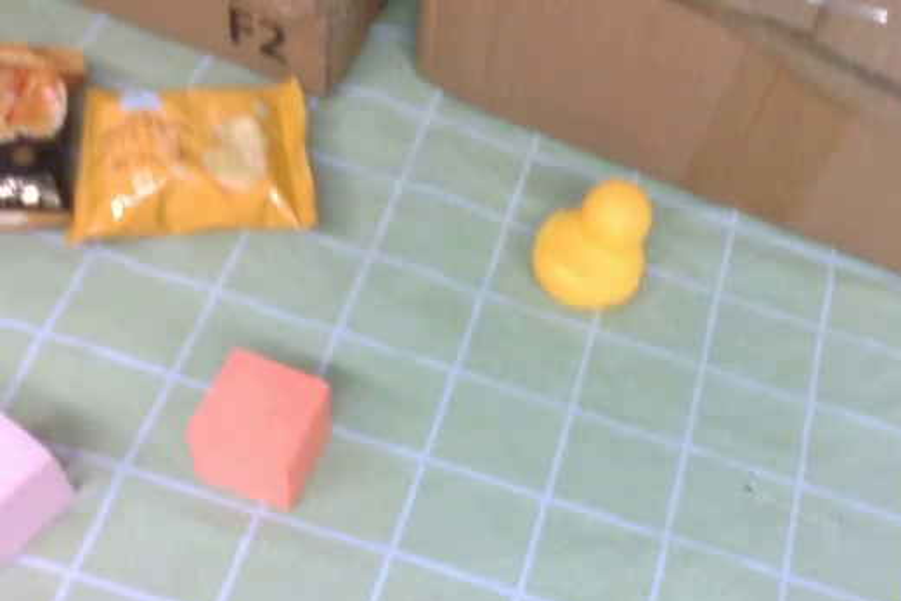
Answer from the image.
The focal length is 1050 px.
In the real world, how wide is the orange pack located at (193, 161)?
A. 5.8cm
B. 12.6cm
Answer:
A
